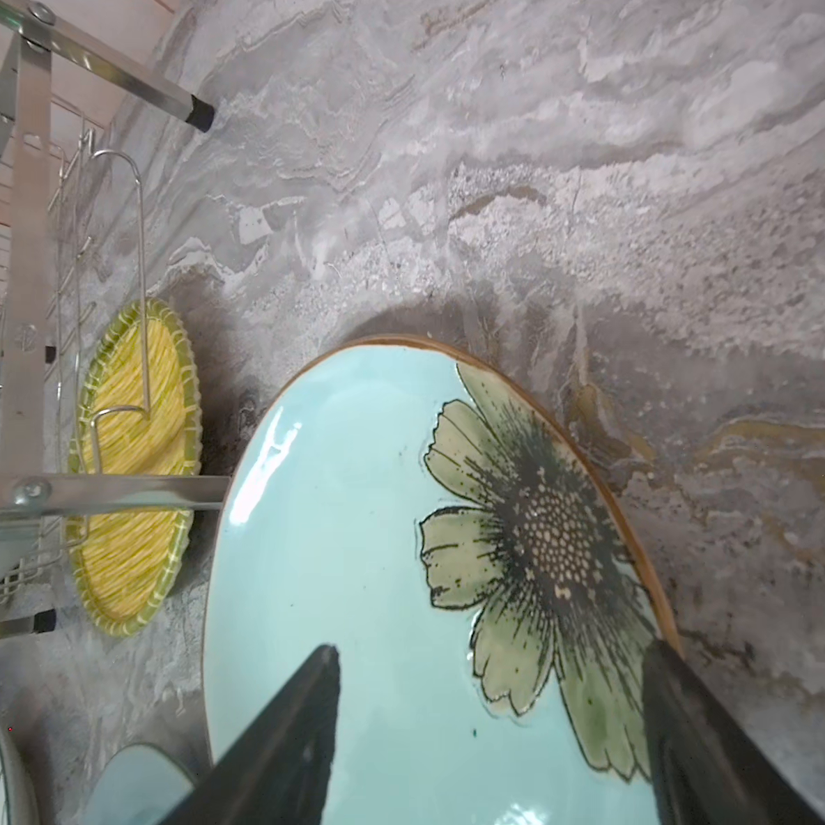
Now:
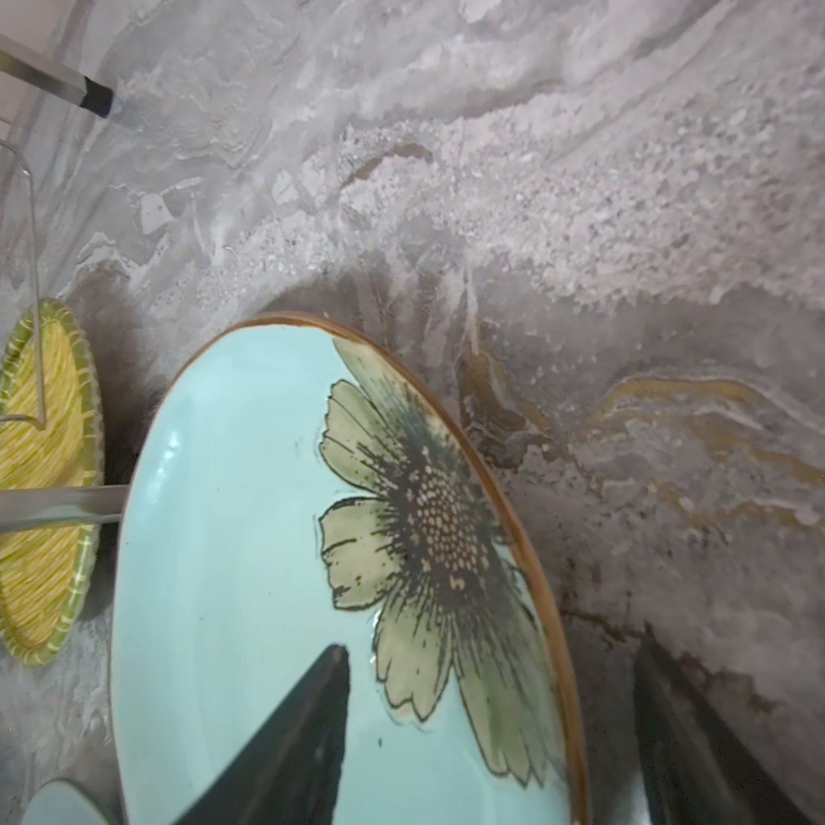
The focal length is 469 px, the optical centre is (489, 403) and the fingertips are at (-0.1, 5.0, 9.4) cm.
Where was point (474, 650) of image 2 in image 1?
[578, 655]
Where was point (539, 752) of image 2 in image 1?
[644, 751]
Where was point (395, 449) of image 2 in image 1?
[506, 466]
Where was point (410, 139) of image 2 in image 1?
[524, 182]
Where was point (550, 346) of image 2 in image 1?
[660, 384]
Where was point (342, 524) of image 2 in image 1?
[444, 530]
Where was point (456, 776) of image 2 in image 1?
[553, 768]
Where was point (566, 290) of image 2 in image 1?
[678, 335]
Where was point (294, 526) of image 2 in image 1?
[393, 528]
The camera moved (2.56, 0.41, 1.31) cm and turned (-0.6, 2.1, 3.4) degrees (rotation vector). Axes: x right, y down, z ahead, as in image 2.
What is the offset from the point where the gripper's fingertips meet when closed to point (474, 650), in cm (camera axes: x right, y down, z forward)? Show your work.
In image 1: (578, 655)
Lens distortion: small
With the camera's turn undone = (578, 655) rotated by (0.6, -2.1, -3.4) degrees = (574, 642)
Parallax in x = 574 − 474 = 100 px
Pixels from centre = 574 − 489 = 85 px
Depth = (focal length × move right − pixels from centre × move ahead) ÷ parallax = (469 × 2.56 − 85 × 1.31) ÷ 100 = (1200.64 − 111.35) ÷ 100 = 1089.29 ÷ 100 = 10.9 cm
Right of the camera ≈ -0.3 cm
Down from the camera ≈ 5.4 cm
Offset = (right, down, depth) − fingertips = (-0.3, 5.4, 10.9) − (-0.1, 5.0, 9.4) = (-0.2, 0.4, 1.5) cm
Would closing now pinch that exact spot? maybe
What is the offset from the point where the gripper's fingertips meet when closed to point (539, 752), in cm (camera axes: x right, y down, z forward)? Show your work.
In image 1: (644, 751)
Lens distortion: small
With the camera's turn undone = (644, 751) rotated by (0.6, -2.1, -3.4) degrees = (644, 730)
Parallax in x = 644 − 539 = 105 px
Pixels from centre = 644 − 489 = 155 px
Depth = (focal length × move right − pixels from centre × move ahead) ÷ parallax = (469 × 2.56 − 155 × 1.31) ÷ 105 = (1200.64 − 203.05) ÷ 105 = 997.59 ÷ 105 = 9.5 cm
Right of the camera ≈ 1.0 cm
Down from the camera ≈ 6.7 cm
Offset = (right, down, depth) − fingertips = (1.0, 6.7, 9.5) − (-0.1, 5.0, 9.4) = (1.1, 1.7, 0.1) cm
Would closing now pinch that exact spot? maybe
